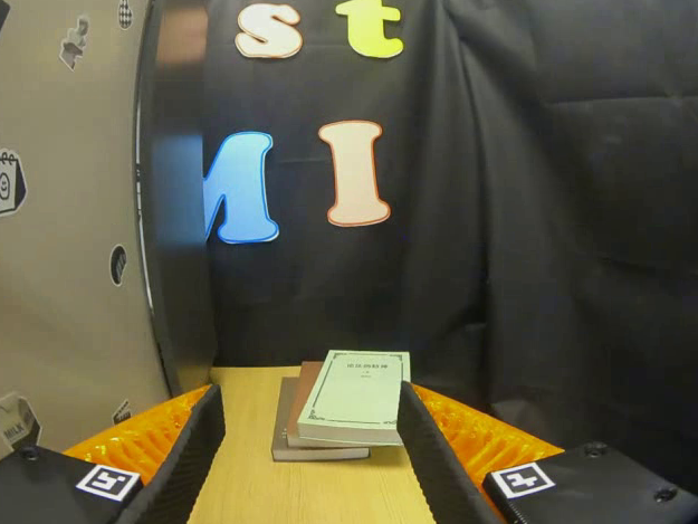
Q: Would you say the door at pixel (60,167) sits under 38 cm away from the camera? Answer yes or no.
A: Yes.
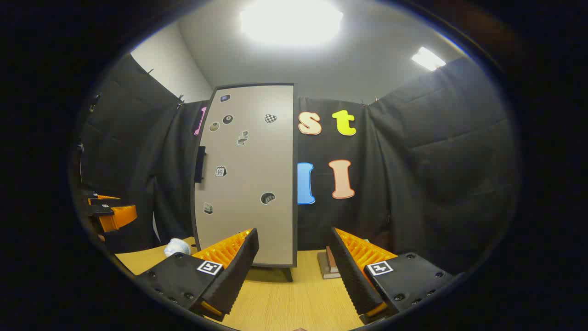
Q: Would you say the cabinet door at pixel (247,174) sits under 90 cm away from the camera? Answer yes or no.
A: Yes.
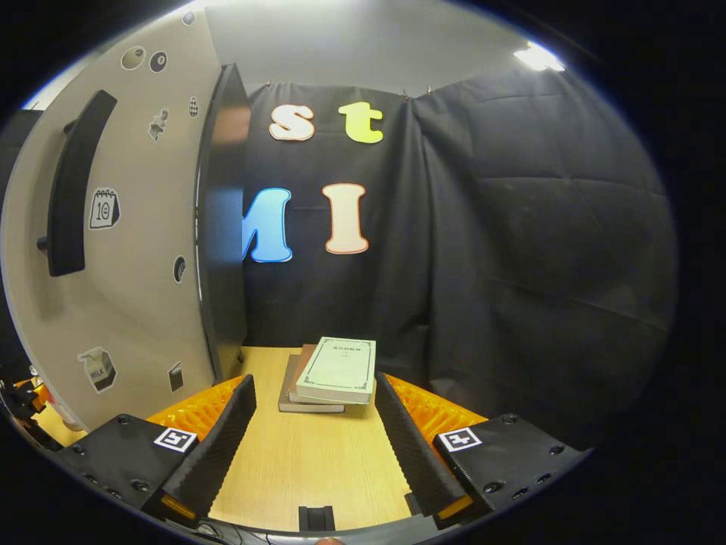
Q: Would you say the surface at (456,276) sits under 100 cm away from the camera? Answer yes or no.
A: Yes.
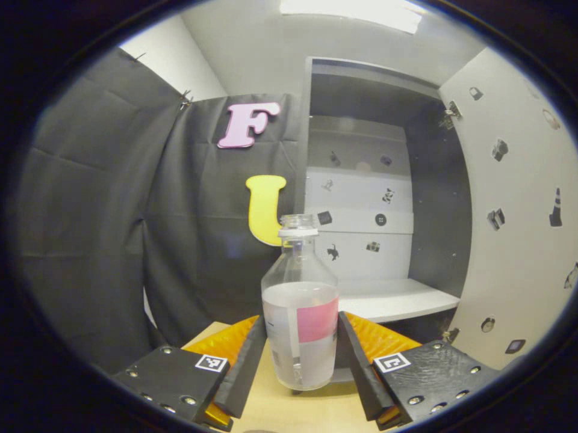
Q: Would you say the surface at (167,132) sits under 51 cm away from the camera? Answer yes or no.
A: No.
